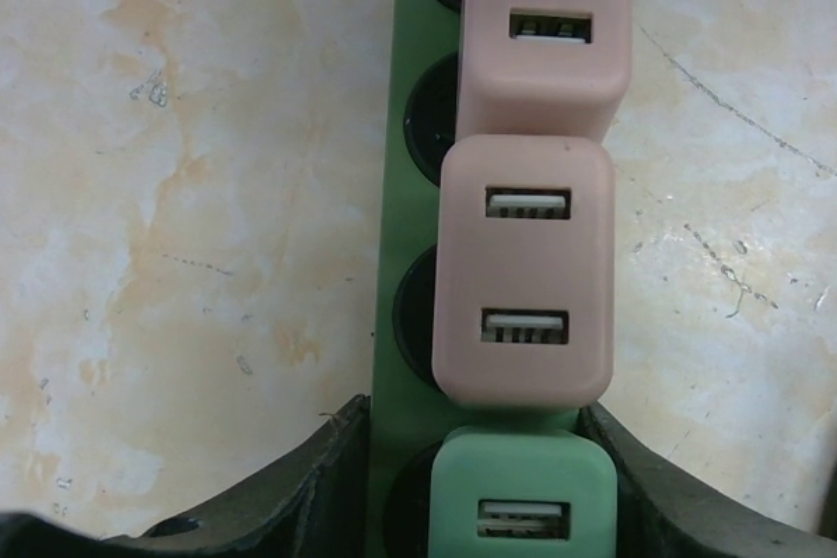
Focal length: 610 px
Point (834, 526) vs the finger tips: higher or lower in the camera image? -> lower
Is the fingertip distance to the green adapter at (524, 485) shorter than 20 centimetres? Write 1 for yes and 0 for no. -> 1
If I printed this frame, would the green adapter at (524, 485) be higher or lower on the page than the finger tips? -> lower
